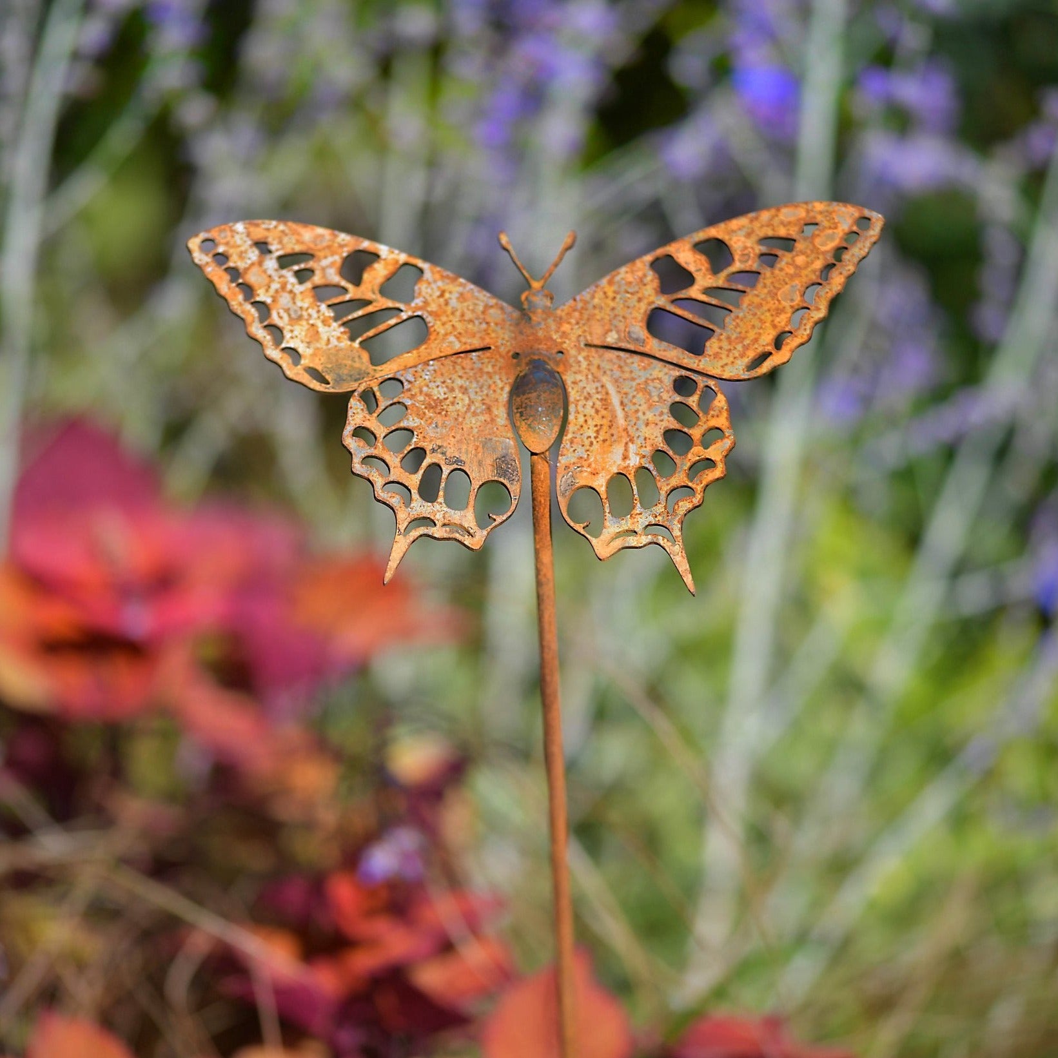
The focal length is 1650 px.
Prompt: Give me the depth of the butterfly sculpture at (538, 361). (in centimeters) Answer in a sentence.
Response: The camera is separated from the butterfly sculpture at (538, 361) by 36.5 centimeters.

